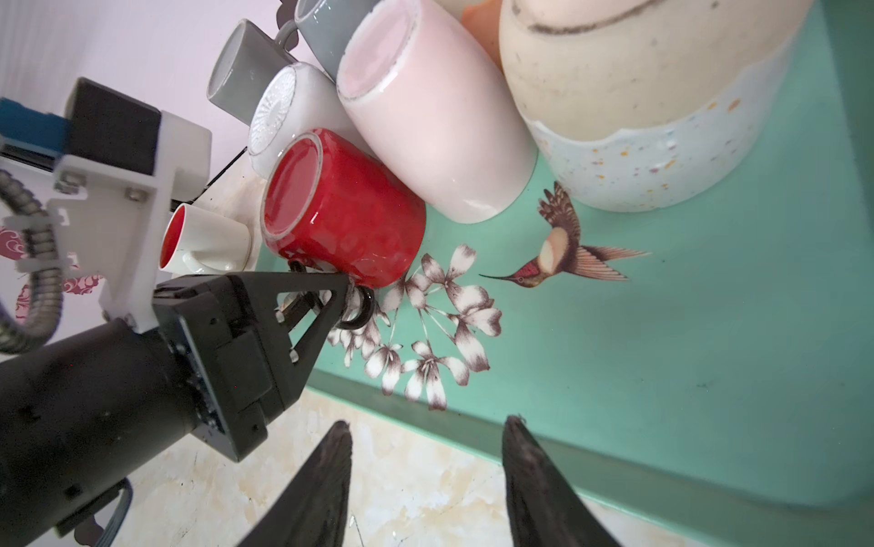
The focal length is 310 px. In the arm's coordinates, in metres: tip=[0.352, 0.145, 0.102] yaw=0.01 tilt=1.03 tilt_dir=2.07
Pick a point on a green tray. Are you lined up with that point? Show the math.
Green tray: at (687, 382)
Where the gripper would land if lowered straight down: (531, 424)
Error right in the image ≈ 0.068 m
Error up in the image ≈ 0.017 m
Image right, in the arm's axes = (cos(yaw), sin(yaw)) = (cos(0.01), sin(0.01)) = (1.000, 0.010)
Image up, in the arm's axes = (-sin(yaw), cos(yaw)) = (-0.010, 1.000)
Move = error right * image right + error up * image up = 0.068 * (1.000, 0.010) + 0.017 * (-0.010, 1.000) = (0.068, 0.018) m
New position = tip + move = (0.352, 0.145) + (0.068, 0.018) = (0.420, 0.163) m
Length of the move = sqrt(0.068^2 + 0.018^2) = 0.070 m
Lined up (within 0.02 m)? 0.070 >= 0.02, so no
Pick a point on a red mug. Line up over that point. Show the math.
Red mug: at (341, 215)
Where the gripper would land if lowered straight down: (531, 424)
Error right in the image ≈ -0.074 m
Error up in the image ≈ 0.106 m
Image right, in the arm's axes = (cos(yaw), sin(yaw)) = (cos(0.01), sin(0.01)) = (1.000, 0.010)
Image up, in the arm's axes = (-sin(yaw), cos(yaw)) = (-0.010, 1.000)
Move = error right * image right + error up * image up = -0.074 * (1.000, 0.010) + 0.106 * (-0.010, 1.000) = (-0.075, 0.105) m
New position = tip + move = (0.352, 0.145) + (-0.075, 0.105) = (0.277, 0.250) m
Length of the move = sqrt((-0.075)^2 + 0.105^2) = 0.129 m
Lined up before moving (within 0.02 m)? 0.129 >= 0.02, so no
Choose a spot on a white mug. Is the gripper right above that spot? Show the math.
White mug: at (207, 242)
Where the gripper would land if lowered straight down: (531, 424)
Error right in the image ≈ -0.368 m
Error up in the image ≈ 0.180 m
Image right, in the arm's axes = (cos(yaw), sin(yaw)) = (cos(0.01), sin(0.01)) = (1.000, 0.010)
Image up, in the arm's axes = (-sin(yaw), cos(yaw)) = (-0.010, 1.000)
Move = error right * image right + error up * image up = -0.368 * (1.000, 0.010) + 0.180 * (-0.010, 1.000) = (-0.370, 0.176) m
New position = tip + move = (0.352, 0.145) + (-0.370, 0.176) = (-0.018, 0.321) m
Length of the move = sqrt((-0.370)^2 + 0.176^2) = 0.410 m
Lined up (within 0.02 m)? 0.410 >= 0.02, so no
